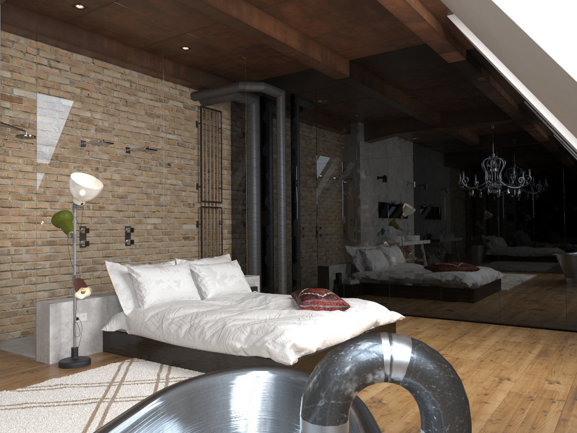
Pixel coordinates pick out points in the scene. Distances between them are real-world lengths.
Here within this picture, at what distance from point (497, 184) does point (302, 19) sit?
9.34 ft

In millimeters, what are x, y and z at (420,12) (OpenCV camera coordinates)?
(1223, -1885, 4624)

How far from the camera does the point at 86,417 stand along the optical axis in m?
2.92

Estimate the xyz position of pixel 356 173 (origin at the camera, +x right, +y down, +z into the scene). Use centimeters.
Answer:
(91, -57, 668)

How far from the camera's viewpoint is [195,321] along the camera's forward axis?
3999 mm

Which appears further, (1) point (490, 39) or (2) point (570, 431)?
(2) point (570, 431)

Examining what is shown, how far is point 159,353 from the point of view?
13.4ft

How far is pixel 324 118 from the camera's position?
6971 millimetres

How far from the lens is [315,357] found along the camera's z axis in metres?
3.60

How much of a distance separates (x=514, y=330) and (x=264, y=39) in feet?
13.4

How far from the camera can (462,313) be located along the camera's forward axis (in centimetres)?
586

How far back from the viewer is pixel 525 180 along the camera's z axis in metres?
5.50

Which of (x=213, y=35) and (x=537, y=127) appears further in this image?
(x=213, y=35)

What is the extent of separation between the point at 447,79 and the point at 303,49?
177 cm

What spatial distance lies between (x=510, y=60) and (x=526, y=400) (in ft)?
7.54

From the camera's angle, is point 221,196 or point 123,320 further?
point 221,196

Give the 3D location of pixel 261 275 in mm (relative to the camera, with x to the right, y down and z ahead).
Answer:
(-405, 891, 7558)

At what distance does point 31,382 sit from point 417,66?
5311 mm

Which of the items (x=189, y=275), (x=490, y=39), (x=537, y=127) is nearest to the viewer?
(x=490, y=39)

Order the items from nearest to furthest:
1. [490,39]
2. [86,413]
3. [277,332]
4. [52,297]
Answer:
[490,39]
[86,413]
[277,332]
[52,297]

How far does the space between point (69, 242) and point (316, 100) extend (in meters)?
3.95

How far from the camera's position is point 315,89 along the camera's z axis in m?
7.06

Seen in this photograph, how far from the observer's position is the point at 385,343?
0.97 m
